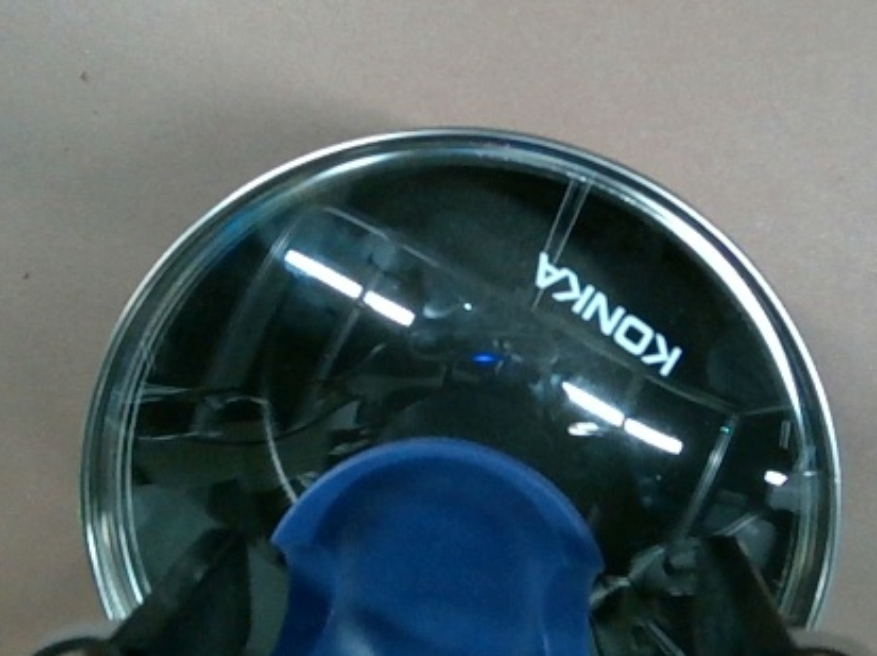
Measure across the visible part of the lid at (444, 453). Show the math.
Actual size ~ 16.8 cm
Edges: (86, 453), (833, 453)
Apparent size = 833 - 86 = 747 px
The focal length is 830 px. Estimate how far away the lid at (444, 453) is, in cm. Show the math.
Distance from the camera = focal length * actual size / apparent size = 830 * 16.8 / 747 = 18.7 cm
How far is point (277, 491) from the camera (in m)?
0.198
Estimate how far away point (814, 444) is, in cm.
18.1
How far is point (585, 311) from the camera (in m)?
0.186
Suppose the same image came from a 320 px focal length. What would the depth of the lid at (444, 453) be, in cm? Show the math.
Distance from the camera = focal length * actual size / apparent size = 320 * 16.8 / 747 = 7.2 cm
